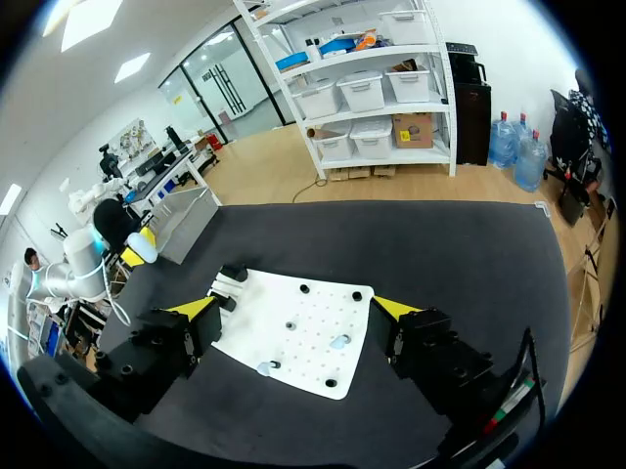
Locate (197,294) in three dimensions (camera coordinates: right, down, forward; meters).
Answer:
(-0.221, 0.143, 0.388)

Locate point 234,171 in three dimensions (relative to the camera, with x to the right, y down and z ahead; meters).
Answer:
(-0.981, -0.839, 2.888)

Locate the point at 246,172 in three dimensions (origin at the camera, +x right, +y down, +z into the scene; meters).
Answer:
(-0.722, -0.751, 2.670)

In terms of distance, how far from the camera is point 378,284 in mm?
270

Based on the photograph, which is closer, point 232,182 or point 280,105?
point 232,182

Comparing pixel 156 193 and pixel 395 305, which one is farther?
pixel 156 193

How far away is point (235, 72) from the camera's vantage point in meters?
2.831

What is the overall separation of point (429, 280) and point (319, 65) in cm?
140.0

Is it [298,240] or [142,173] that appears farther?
[142,173]

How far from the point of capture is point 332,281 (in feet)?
0.991

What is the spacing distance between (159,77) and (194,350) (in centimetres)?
548.1

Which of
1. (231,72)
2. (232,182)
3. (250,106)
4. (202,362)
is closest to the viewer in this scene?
(202,362)

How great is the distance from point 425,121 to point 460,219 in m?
1.344

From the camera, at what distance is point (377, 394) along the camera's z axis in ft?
0.555

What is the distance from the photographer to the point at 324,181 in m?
1.840

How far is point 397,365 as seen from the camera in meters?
0.064

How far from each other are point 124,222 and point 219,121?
4.518 meters

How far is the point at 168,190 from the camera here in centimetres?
348.5

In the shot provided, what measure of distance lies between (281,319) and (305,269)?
9.3 cm

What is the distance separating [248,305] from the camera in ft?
1.040

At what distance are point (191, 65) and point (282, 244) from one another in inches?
180.24

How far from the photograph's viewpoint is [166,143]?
3743 mm

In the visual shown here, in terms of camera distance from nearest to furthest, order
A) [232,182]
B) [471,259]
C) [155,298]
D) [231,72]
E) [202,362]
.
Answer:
[471,259]
[202,362]
[155,298]
[232,182]
[231,72]
